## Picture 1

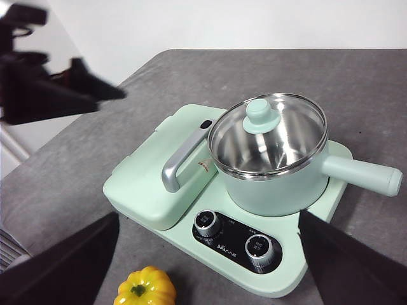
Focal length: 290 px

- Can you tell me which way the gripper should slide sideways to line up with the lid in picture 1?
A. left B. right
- B. right
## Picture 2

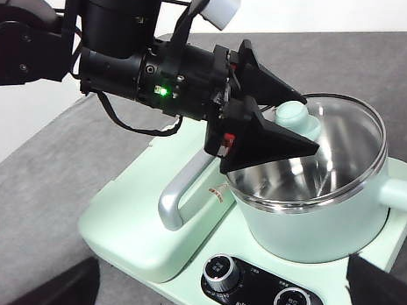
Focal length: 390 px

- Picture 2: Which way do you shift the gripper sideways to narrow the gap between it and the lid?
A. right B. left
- A. right
